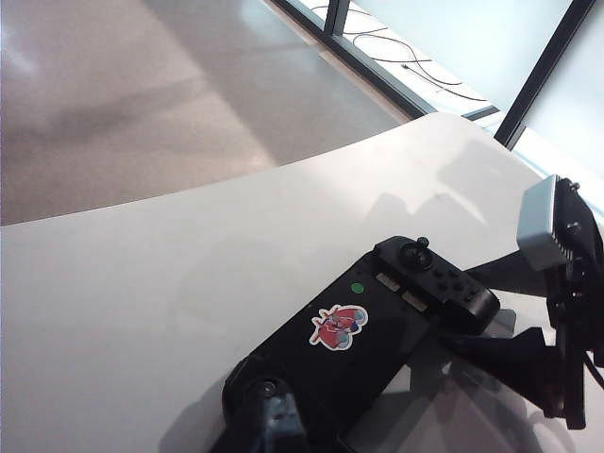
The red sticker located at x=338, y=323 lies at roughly 31 cm from the camera.
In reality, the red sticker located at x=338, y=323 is 3 cm wide.
